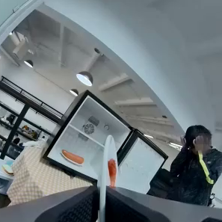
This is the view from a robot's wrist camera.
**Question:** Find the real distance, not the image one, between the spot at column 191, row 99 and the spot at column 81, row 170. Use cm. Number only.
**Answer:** 275.0

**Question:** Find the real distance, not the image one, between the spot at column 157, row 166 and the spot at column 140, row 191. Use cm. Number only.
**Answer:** 24.1

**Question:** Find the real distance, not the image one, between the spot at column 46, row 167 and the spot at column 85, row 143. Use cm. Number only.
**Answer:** 36.4

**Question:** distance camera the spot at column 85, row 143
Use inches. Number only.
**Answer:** 32.9

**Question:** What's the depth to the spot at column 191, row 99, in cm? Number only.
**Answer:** 236.7

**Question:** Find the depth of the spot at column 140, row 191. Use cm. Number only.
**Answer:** 72.8

